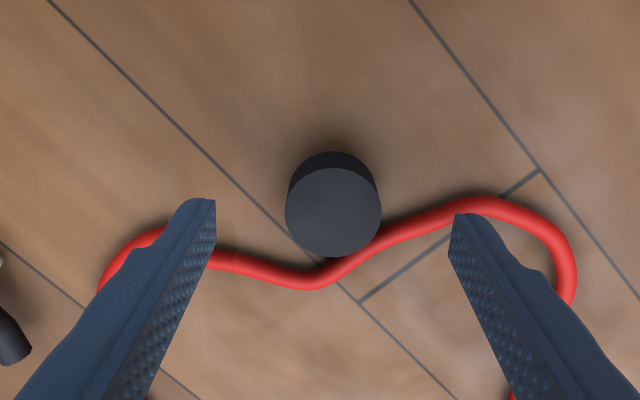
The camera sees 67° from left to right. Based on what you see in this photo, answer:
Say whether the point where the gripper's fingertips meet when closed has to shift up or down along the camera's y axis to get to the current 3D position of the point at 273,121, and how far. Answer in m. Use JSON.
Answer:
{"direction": "up", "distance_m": 0.038}

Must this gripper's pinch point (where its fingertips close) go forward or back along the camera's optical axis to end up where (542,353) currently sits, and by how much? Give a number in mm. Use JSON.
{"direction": "back", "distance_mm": 69}

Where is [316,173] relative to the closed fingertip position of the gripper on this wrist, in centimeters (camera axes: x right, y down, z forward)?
(-0.6, -1.9, -0.5)

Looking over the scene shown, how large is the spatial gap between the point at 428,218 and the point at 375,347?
0.224 feet

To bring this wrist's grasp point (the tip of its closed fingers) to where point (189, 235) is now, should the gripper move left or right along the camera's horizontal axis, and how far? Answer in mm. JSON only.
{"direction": "left", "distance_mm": 42}

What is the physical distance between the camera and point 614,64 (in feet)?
0.552

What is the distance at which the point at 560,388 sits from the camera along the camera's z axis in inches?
3.54

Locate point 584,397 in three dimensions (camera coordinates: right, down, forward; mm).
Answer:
(48, 36, 88)

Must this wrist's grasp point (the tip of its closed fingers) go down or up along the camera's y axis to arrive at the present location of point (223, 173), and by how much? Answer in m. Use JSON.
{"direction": "up", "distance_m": 0.020}

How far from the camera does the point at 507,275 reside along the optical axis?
126mm

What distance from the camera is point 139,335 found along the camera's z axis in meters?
0.098

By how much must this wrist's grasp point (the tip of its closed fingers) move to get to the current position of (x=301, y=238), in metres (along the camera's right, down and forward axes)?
(-0.011, 0.004, 0.005)

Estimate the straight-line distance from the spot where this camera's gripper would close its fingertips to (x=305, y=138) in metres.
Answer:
0.036

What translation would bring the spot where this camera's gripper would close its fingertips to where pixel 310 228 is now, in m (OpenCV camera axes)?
(-0.008, 0.000, 0.003)

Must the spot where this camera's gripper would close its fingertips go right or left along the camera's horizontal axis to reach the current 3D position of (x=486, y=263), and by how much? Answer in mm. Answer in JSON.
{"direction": "right", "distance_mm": 41}

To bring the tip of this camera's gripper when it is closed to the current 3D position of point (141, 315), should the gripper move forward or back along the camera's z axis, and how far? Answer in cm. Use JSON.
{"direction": "back", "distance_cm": 6.5}

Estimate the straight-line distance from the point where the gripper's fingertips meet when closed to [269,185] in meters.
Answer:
0.034

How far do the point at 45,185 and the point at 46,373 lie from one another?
0.123m

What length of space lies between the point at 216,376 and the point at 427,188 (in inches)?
5.04

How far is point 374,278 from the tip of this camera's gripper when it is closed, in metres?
0.044
